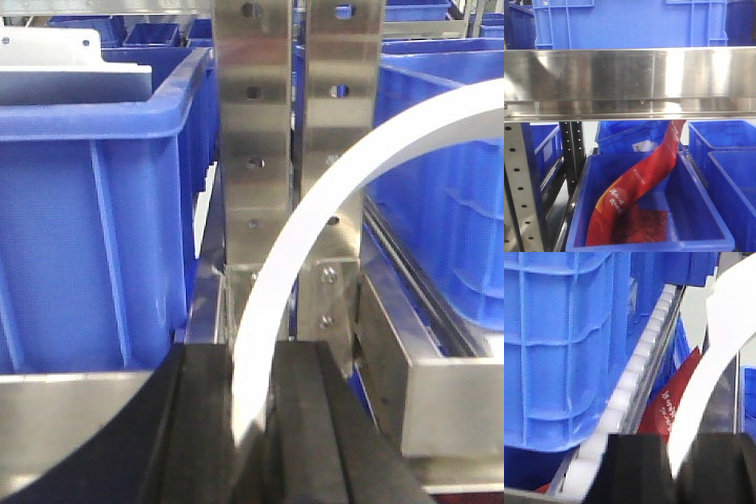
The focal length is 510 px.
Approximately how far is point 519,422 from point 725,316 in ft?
0.75

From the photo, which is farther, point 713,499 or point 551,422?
point 551,422

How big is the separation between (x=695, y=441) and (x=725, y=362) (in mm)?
55

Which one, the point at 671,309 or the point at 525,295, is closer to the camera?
the point at 525,295

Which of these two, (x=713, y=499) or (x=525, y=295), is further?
(x=525, y=295)

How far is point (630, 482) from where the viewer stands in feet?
0.32

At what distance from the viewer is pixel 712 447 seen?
0.359 feet

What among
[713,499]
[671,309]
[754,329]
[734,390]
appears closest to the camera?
[713,499]

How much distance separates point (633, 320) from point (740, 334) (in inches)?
15.20

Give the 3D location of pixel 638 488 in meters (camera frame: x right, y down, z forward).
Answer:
(0.002, 0.020, 0.094)

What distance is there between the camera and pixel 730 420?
1.646ft

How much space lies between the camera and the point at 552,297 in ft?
1.08

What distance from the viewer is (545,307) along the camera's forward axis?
334mm

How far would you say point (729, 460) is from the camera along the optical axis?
0.11m

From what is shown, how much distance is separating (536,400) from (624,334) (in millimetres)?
132

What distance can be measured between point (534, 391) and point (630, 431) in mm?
113

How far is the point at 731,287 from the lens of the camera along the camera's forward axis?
0.724ft

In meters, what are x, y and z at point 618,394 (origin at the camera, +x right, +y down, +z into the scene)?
(-0.010, 0.015, 0.476)

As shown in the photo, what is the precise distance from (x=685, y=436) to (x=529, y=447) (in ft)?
0.93

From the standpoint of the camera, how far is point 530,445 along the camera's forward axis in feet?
1.26

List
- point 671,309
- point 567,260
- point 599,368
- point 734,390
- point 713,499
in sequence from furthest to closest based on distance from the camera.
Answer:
point 671,309, point 734,390, point 599,368, point 567,260, point 713,499

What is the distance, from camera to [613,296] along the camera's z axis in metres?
0.39

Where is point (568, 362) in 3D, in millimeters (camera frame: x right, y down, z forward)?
(-42, -11, 357)
